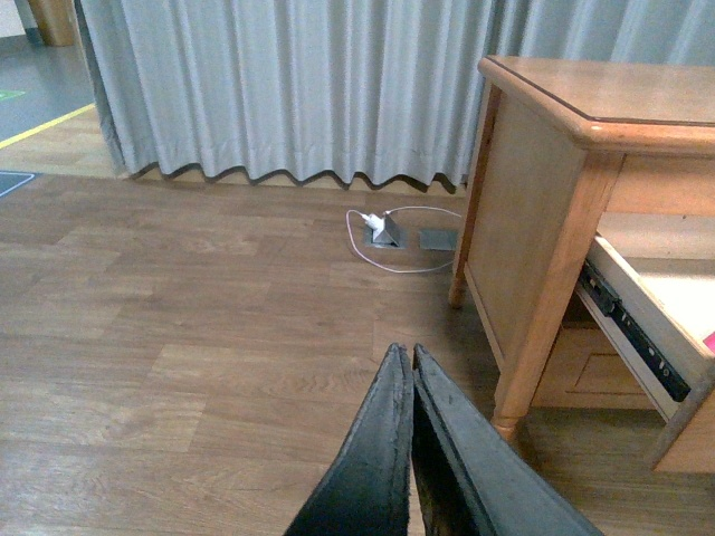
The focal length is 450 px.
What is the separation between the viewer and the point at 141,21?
1291 mm

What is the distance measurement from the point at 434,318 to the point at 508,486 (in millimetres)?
961

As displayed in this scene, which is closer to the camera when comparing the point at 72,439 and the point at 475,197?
the point at 72,439

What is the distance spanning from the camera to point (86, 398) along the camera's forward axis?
780 mm

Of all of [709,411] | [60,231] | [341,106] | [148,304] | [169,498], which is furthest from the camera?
[341,106]

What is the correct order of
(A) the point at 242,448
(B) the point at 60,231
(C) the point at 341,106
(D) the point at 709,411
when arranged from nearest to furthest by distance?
(D) the point at 709,411 < (A) the point at 242,448 < (B) the point at 60,231 < (C) the point at 341,106

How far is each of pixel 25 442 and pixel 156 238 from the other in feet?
2.23

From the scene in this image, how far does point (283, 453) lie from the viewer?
0.70 metres

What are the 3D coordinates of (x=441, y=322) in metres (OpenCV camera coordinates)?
(0.189, 0.107, 1.001)

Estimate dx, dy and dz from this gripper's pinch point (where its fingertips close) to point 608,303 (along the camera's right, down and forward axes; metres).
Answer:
(0.246, 0.011, 0.350)

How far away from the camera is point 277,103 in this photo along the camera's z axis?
1.46 metres

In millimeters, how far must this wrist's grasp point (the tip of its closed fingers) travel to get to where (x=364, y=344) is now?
835

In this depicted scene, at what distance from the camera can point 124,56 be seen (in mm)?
1373

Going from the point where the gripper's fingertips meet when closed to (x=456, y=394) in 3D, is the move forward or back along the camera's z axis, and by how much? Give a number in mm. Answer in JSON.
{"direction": "back", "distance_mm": 22}

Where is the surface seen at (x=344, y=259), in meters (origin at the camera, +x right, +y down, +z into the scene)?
(-0.034, -0.040, 1.209)

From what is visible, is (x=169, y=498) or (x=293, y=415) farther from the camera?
(x=293, y=415)

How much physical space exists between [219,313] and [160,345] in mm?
143

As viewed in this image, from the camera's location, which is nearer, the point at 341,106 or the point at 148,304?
the point at 148,304

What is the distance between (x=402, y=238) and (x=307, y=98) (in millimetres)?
568

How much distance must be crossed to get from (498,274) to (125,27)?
1.32m

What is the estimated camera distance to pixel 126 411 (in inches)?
29.82

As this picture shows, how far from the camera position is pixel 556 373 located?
1.974ft

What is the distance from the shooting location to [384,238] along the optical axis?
4.307 ft

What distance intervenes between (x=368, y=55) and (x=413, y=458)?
1483 mm

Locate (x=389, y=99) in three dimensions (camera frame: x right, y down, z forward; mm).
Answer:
(105, -572, 1456)

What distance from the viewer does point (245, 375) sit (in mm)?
842

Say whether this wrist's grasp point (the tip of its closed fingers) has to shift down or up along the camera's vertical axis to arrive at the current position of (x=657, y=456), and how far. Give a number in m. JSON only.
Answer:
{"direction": "down", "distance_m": 0.134}
